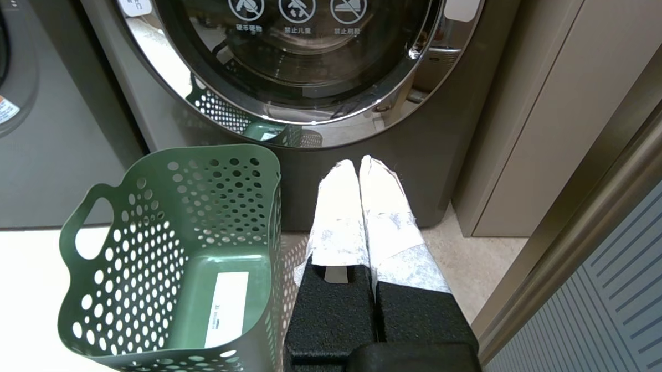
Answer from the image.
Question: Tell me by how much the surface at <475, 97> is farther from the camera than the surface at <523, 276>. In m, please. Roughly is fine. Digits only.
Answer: 0.20

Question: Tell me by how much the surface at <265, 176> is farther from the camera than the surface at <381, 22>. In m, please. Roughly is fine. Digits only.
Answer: 0.18

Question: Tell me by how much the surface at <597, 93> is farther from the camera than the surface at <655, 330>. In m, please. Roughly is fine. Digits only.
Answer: 0.31

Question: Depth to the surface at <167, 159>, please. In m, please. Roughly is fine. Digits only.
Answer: 0.67

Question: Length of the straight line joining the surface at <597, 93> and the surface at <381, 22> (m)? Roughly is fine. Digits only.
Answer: 0.39

